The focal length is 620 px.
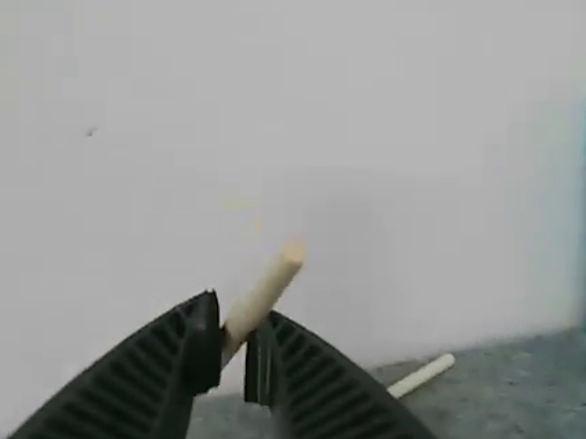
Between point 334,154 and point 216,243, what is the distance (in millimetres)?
58

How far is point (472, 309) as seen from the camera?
28.1 centimetres

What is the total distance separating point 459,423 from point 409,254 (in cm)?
6.8

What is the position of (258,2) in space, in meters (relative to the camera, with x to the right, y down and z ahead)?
(-0.012, -0.073, 0.206)

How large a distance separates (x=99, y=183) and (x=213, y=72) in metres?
0.058

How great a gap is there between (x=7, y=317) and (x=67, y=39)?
0.112m

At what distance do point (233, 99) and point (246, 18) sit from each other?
2.8cm

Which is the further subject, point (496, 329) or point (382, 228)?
point (496, 329)

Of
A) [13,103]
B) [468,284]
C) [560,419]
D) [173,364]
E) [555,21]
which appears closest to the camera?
[173,364]

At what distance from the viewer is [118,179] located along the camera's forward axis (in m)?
0.224

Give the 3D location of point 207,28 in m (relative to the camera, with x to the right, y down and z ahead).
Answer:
(-0.029, -0.065, 0.206)

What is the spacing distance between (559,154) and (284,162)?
0.113 m

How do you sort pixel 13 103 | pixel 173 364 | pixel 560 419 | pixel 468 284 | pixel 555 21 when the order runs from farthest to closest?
pixel 468 284
pixel 560 419
pixel 555 21
pixel 13 103
pixel 173 364

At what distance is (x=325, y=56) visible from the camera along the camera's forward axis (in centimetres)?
21.8

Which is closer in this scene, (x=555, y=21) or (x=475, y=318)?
(x=555, y=21)

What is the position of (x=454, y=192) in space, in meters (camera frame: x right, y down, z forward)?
(0.066, -0.011, 0.253)

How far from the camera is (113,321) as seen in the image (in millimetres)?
250

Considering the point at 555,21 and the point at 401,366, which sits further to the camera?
the point at 401,366

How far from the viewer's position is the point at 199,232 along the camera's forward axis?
240 millimetres

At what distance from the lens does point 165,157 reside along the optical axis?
0.223 metres

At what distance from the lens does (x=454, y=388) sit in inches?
10.40

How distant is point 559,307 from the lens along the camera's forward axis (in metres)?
0.288

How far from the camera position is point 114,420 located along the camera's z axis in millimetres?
90
